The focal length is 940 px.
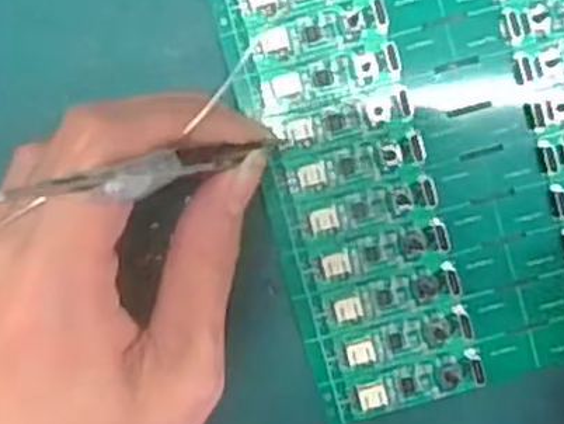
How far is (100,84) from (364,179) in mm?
87

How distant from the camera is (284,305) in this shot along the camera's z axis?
295mm

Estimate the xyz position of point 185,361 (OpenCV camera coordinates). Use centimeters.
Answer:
(-2.4, 3.7, 23.7)

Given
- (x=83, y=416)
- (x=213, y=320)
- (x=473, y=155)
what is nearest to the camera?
(x=83, y=416)

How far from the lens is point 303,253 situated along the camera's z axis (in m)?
0.293

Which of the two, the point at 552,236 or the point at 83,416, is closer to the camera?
the point at 83,416

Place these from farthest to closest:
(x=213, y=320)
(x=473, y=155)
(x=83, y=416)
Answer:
(x=473, y=155), (x=213, y=320), (x=83, y=416)

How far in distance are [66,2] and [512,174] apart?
0.485 ft

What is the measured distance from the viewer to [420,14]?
0.935 feet

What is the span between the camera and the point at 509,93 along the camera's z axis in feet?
0.935

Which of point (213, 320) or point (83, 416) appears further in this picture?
point (213, 320)

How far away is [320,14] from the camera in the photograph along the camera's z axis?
285mm

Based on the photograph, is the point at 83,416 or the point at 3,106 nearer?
the point at 83,416

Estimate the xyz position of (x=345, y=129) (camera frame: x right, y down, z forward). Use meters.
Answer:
(0.020, -0.025, 0.286)

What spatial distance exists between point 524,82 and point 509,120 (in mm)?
12

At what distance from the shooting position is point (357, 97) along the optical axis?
0.936 ft

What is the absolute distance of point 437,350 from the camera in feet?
0.962

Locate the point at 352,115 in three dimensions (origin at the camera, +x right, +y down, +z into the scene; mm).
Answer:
(22, -30, 286)

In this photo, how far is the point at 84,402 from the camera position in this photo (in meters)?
0.218

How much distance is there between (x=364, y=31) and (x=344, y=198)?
2.04 inches

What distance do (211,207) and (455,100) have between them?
8.9 centimetres

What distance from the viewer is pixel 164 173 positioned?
0.690ft

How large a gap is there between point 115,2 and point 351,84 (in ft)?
0.254
